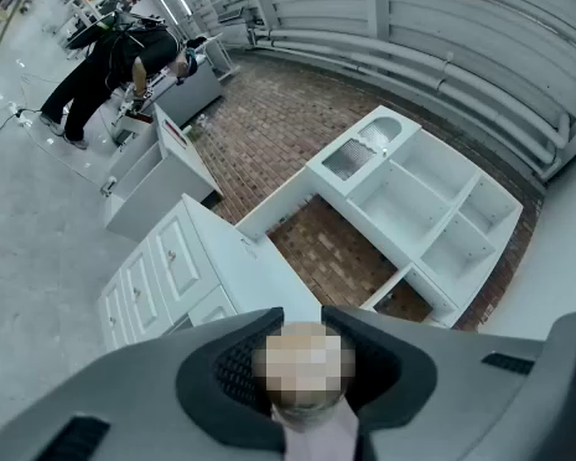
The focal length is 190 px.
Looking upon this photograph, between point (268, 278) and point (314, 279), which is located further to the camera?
point (314, 279)

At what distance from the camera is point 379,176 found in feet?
3.025

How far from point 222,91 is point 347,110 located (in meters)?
1.877

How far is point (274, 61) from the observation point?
7.486ft

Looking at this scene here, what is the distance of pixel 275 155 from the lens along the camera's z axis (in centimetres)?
148.5

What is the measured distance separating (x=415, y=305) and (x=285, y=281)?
2.383 feet

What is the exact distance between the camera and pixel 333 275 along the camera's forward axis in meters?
1.041

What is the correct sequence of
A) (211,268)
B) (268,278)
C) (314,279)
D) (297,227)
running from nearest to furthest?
(211,268)
(268,278)
(314,279)
(297,227)

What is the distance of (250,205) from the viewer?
1.383m

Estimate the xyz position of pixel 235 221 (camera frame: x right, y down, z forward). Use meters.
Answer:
(-0.389, -0.068, 1.372)

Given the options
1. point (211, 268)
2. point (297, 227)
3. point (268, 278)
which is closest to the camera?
point (211, 268)

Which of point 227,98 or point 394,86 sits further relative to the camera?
point 227,98

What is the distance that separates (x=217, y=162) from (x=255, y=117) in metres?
0.660

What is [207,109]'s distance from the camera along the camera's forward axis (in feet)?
7.249

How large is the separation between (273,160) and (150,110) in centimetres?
178.8

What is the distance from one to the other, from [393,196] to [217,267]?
1013mm

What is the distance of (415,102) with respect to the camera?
1.276m

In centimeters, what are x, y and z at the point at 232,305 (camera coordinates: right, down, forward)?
(-14.3, 19.3, 45.6)

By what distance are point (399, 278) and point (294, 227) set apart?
0.716 metres

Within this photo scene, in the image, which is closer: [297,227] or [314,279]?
[314,279]

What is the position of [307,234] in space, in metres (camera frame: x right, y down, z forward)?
(0.125, 0.028, 1.173)

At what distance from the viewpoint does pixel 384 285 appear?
778 millimetres

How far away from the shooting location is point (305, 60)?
2.002m
